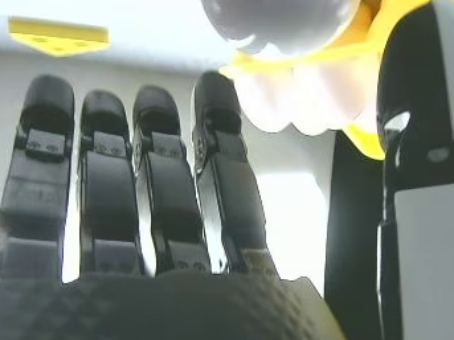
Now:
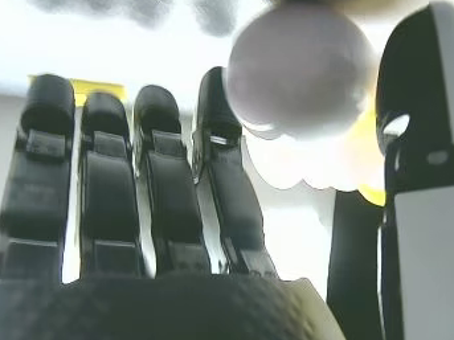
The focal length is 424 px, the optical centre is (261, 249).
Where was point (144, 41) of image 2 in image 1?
out of view
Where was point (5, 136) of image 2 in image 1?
out of view
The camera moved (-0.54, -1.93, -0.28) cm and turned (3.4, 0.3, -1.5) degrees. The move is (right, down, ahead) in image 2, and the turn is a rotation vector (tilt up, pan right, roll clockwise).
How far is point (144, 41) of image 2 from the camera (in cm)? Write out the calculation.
Same point in image 1: out of view, so can't triangulate
Estimated depth ≈ 18.3 cm
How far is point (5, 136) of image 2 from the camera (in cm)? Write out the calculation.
Same point in image 1: out of view, so can't triangulate
Estimated depth ≈ 32.0 cm
